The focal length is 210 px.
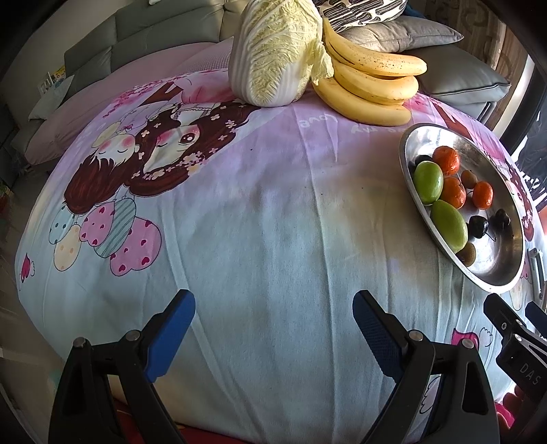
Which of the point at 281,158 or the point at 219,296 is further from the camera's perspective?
the point at 281,158

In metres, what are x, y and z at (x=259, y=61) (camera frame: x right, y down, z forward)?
(-0.014, -0.192, 0.174)

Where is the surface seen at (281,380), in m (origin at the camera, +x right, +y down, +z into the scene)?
(0.006, 0.100, 0.120)

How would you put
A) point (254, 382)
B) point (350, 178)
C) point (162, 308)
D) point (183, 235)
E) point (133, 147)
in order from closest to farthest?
point (254, 382), point (162, 308), point (183, 235), point (350, 178), point (133, 147)

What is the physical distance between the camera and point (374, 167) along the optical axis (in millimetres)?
198

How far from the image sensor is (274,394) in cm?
11.4

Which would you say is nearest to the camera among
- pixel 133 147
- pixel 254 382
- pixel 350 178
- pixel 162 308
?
pixel 254 382

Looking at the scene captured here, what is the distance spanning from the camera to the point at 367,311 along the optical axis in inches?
3.60

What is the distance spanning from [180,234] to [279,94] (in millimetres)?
203

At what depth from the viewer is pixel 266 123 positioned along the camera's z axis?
0.759 ft

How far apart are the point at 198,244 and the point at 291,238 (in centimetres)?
7.7

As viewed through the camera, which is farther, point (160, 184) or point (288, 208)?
point (160, 184)

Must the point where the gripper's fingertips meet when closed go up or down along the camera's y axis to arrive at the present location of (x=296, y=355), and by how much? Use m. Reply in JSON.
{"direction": "down", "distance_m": 0.049}

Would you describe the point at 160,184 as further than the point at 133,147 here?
No

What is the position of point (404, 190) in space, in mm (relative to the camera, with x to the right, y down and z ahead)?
(139, -47, 185)

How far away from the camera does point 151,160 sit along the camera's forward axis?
221mm

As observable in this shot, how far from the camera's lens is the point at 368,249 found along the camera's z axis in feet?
0.523

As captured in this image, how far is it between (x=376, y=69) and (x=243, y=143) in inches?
8.16

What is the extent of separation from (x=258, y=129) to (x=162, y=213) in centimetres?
14.4

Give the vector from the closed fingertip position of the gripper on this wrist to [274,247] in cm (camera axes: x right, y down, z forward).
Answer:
(0.2, -2.5, 3.3)

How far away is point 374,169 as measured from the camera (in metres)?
0.197

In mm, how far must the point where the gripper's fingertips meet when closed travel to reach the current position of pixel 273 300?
20

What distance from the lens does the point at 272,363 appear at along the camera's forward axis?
0.125 meters

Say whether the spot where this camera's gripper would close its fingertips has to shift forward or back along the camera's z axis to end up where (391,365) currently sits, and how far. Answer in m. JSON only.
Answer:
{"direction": "back", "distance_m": 0.067}

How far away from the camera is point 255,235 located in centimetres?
16.9

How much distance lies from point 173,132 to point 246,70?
127mm

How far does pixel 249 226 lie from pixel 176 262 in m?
0.069
